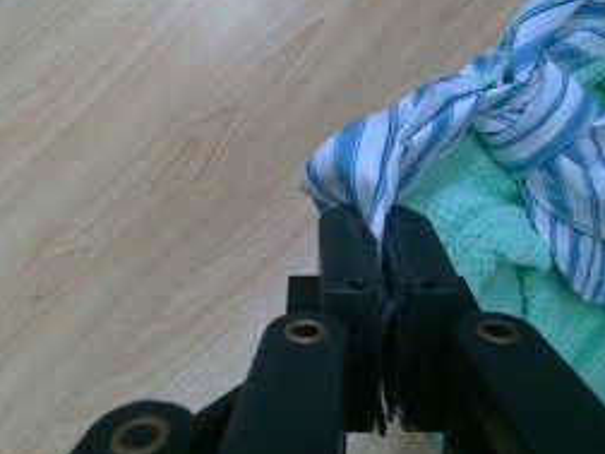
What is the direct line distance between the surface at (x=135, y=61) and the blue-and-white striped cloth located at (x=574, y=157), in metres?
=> 0.240 metres
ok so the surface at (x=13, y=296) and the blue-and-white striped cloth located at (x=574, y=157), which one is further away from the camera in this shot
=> the surface at (x=13, y=296)
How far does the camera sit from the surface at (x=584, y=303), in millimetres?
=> 133 millimetres
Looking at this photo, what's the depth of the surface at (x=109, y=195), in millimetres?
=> 249 millimetres
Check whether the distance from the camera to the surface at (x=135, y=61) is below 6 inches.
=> no
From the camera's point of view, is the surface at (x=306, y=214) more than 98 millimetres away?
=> yes
